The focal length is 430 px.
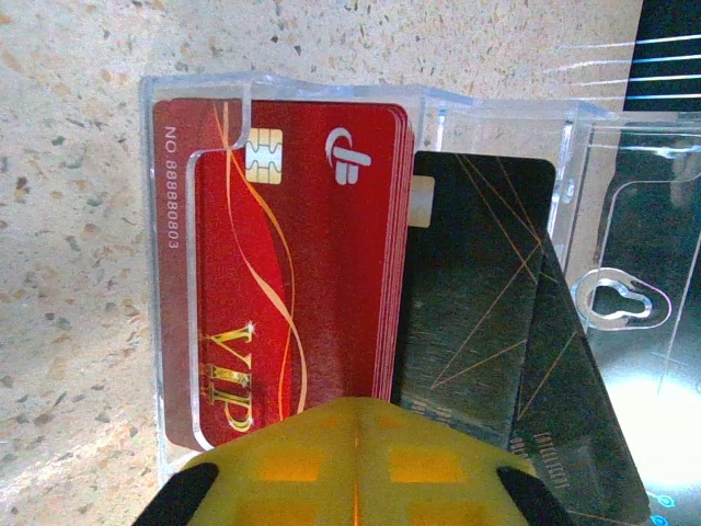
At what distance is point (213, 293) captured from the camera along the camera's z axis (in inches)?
3.90

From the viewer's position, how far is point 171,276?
4.00 inches

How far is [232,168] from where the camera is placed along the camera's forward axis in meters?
0.090

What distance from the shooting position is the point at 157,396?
11.1cm

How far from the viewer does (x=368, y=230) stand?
0.278ft

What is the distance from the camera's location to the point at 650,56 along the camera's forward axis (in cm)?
44.8

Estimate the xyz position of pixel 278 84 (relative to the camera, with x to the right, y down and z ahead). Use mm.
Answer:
(-20, -49, 118)

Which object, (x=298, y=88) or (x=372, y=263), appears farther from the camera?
(x=298, y=88)

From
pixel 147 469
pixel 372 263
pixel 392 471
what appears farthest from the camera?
pixel 147 469

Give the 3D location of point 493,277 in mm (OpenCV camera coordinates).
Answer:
(31, 3, 91)

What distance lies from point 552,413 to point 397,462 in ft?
0.159

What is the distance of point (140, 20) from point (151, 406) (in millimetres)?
92

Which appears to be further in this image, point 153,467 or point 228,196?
point 153,467

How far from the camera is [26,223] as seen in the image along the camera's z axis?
0.082 metres

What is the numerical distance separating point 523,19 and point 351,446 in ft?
0.793

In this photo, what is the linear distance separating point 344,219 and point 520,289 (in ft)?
0.133

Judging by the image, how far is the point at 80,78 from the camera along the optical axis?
3.30 inches

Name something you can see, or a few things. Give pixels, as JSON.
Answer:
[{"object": "clear case", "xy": [493, 126]}]
